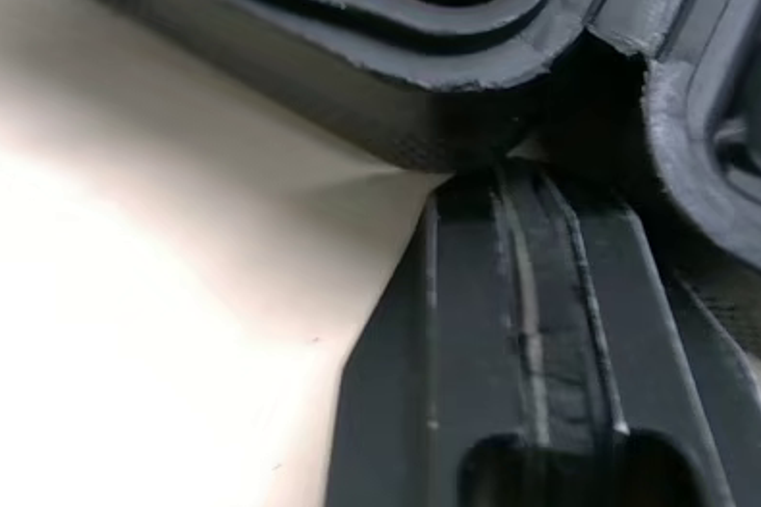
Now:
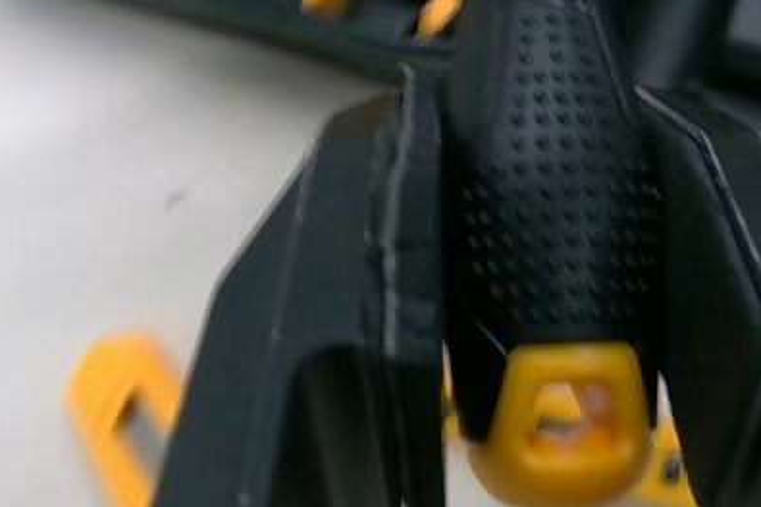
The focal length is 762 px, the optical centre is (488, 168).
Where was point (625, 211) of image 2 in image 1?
moved
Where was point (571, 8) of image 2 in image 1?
moved
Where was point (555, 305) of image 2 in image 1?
moved
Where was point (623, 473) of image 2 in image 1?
moved
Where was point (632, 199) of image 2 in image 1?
moved
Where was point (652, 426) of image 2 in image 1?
on the gripper
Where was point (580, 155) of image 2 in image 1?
moved
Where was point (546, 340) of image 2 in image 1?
moved
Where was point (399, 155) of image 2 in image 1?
on the gripper
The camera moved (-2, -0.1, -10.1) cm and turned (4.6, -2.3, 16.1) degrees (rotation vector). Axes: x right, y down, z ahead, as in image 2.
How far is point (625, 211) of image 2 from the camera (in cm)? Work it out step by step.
Same point in image 1: it moved, so can't triangulate
Depth by eye: about 7.4 cm
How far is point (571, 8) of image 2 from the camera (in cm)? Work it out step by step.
Same point in image 1: it moved, so can't triangulate
Depth by eye: about 8.2 cm
